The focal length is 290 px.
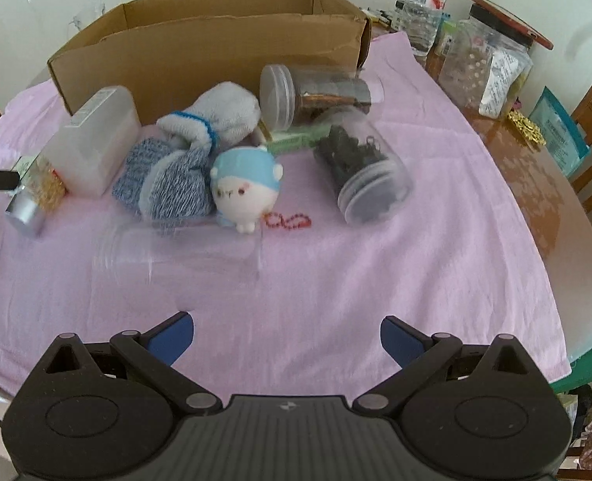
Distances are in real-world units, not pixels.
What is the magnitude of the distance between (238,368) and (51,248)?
0.592 ft

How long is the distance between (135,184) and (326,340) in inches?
6.20

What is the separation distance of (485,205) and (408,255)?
109mm

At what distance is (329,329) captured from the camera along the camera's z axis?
0.531 feet

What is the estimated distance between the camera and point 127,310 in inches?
6.22

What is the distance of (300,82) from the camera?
0.601 ft

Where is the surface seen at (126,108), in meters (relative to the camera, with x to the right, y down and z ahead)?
(-0.145, -0.115, 0.201)

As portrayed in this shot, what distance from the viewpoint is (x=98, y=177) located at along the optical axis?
0.606ft

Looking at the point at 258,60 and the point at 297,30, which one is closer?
the point at 297,30

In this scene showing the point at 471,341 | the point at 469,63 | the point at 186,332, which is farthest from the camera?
the point at 469,63

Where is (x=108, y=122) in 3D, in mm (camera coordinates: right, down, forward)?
(-147, -95, 181)

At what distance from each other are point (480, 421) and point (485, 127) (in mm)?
380

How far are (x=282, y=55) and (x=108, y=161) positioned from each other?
0.166 m

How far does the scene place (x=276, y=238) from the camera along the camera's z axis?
191mm

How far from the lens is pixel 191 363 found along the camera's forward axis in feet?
0.478

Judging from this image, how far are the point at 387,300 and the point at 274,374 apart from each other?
0.082m

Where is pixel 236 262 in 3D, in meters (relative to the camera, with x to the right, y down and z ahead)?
(-0.038, 0.014, 0.180)

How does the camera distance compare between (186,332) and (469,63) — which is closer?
(186,332)

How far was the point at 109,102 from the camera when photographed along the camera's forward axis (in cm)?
17.9

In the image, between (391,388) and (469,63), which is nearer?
(391,388)

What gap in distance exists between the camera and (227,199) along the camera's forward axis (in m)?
0.168

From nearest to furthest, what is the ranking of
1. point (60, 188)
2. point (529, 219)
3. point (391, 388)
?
point (391, 388) → point (60, 188) → point (529, 219)

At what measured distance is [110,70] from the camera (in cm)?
18.3
